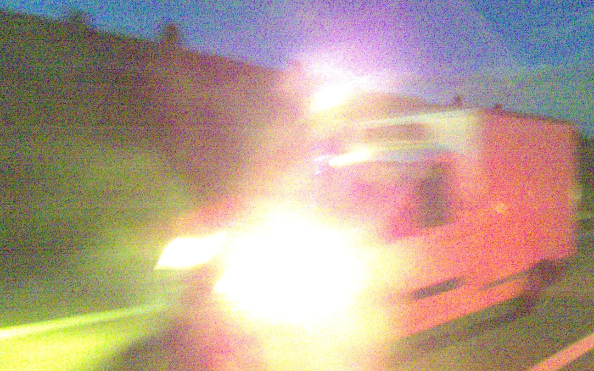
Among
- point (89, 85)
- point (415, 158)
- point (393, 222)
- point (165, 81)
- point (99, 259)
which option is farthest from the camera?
point (165, 81)

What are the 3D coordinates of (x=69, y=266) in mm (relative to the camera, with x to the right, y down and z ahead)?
(-3996, 1371, 8168)

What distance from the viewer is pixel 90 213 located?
42.2ft

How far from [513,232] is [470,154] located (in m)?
0.97

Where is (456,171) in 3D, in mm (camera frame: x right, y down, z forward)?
(1773, -147, 4977)

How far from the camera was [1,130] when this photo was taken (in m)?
14.4

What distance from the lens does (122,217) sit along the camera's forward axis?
13.2 metres

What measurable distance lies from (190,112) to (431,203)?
1692 cm

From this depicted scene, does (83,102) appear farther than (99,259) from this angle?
Yes

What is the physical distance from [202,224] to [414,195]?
10.2m

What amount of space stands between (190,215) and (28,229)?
14.4 feet

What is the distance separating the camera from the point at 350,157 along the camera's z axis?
220 inches

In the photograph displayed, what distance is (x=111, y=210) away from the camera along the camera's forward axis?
43.7ft

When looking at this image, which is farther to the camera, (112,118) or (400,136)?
(112,118)

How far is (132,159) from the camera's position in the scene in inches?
610

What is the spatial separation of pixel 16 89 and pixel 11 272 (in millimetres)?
11578

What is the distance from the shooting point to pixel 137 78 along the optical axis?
21653 mm

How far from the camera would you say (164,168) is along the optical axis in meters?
16.2

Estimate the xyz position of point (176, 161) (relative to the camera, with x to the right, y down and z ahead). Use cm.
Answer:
(-430, -84, 1640)

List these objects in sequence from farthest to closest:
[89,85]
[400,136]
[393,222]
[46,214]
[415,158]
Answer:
[89,85] → [46,214] → [400,136] → [415,158] → [393,222]

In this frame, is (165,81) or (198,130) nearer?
(198,130)

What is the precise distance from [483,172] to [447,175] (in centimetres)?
41

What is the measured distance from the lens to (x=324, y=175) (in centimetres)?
553
